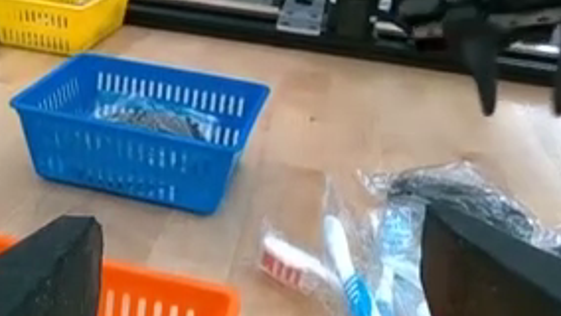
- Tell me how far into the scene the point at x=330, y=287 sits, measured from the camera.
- 34.3 centimetres.
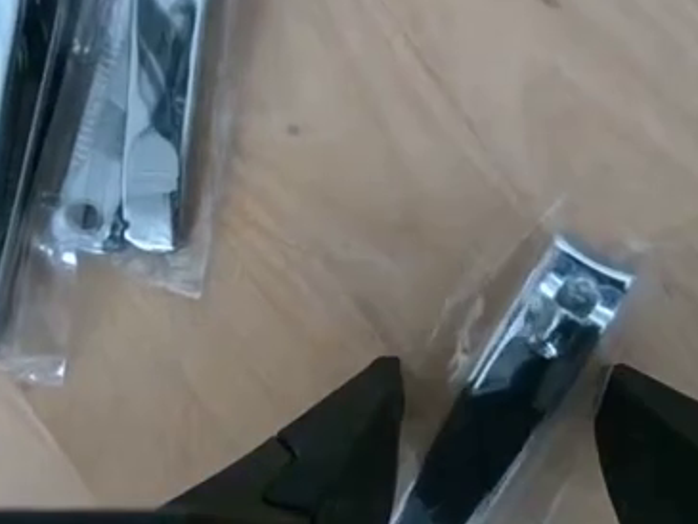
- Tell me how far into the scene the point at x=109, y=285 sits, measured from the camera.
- 10.3 centimetres.
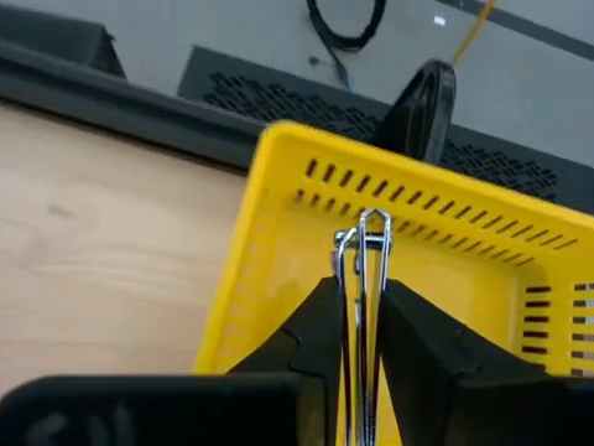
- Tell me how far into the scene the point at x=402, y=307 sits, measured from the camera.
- 8.4 centimetres.
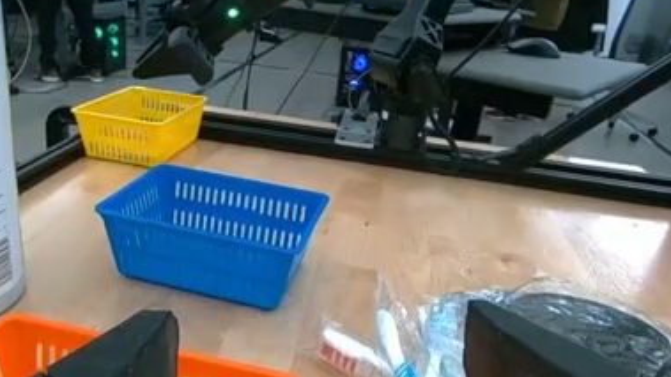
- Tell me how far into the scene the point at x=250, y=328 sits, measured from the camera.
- 38.5 centimetres.
